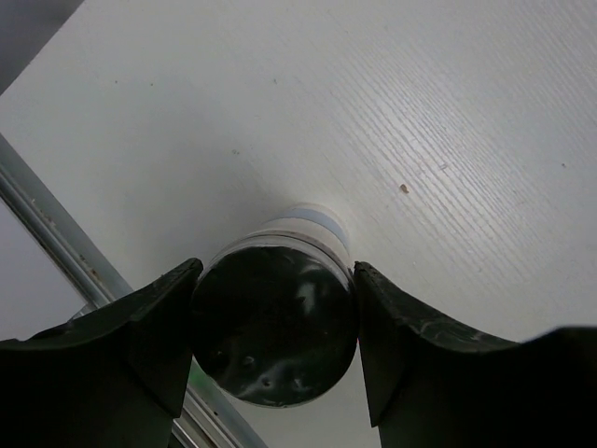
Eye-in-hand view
closest to cam between the surface at (580,88) and the surface at (306,311)?
[1] the surface at (306,311)
[2] the surface at (580,88)
[1] the surface at (306,311)
Could you check if the surface at (147,39) is closer to the camera than 11 cm?
[1] Yes
[2] No
[2] No
Give me the difference in range between the surface at (13,244) and the surface at (441,226), the first being farther.
[1] 12.8 cm
[2] 8.5 cm
[3] 3.7 cm
[4] 5.6 cm
[3] 3.7 cm
what is distance of the surface at (214,114) to the camera
[1] 38.2 cm
[2] 25.9 cm
[3] 11.8 cm
[4] 17.5 cm
[2] 25.9 cm
Find out if the surface at (365,234) is farther than 10 cm from the camera
[1] No
[2] Yes
[2] Yes
Measure how far the surface at (214,114) and the surface at (306,311) are from each other.
[1] 30.8 cm
[2] 12.2 cm
[3] 19.4 cm
[4] 7.7 cm
[3] 19.4 cm
